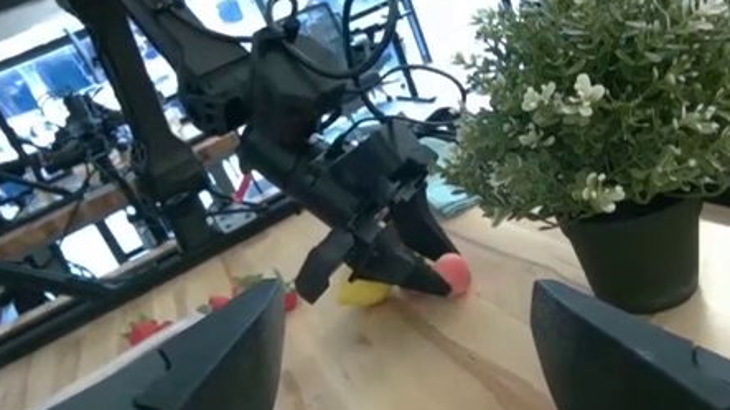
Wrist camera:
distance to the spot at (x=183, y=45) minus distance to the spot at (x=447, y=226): -3.2 inches
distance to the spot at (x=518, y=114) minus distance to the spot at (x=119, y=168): -57.7 inches
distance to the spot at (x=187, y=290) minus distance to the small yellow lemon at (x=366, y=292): 8.1 inches
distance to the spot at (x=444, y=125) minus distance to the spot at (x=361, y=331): 14.2 inches
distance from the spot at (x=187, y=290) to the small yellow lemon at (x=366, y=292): 12.0 inches
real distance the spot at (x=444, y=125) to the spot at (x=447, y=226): 11.3 inches
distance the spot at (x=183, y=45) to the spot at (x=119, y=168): 56.7 inches
